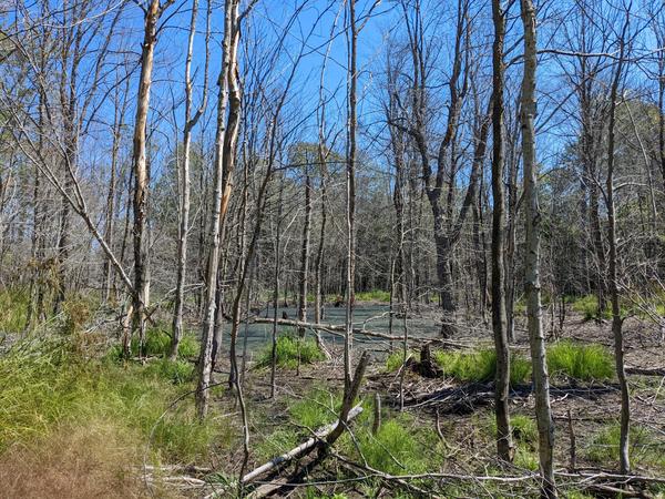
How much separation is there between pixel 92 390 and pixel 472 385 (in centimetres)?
430

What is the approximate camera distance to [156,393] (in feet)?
17.6

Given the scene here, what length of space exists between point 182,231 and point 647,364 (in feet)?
23.8

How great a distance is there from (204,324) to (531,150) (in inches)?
133

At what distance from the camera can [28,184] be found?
37.7 ft

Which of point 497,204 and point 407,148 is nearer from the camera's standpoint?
point 497,204

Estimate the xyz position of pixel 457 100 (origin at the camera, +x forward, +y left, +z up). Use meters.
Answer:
(12.23, -3.03, 3.63)

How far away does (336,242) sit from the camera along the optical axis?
2017 centimetres

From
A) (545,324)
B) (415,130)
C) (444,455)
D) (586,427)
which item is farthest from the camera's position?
(545,324)

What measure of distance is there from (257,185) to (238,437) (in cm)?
453

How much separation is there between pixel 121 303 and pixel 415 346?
4.71 meters

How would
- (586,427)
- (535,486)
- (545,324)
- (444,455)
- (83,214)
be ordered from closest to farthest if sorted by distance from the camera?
(535,486) < (444,455) < (586,427) < (83,214) < (545,324)

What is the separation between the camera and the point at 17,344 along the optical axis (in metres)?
4.21

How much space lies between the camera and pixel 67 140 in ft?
26.9

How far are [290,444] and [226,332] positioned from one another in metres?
9.99

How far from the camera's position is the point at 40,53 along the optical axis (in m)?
7.32

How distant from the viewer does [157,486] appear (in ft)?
10.7

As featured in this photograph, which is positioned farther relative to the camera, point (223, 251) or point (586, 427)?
point (223, 251)

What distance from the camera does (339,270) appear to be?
35.5m

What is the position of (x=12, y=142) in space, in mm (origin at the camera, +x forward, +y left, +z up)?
(8789, 5593, 1871)

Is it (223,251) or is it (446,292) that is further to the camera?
(446,292)

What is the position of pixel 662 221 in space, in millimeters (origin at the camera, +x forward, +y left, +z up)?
(7590, -4980, 427)

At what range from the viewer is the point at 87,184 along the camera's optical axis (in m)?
11.0
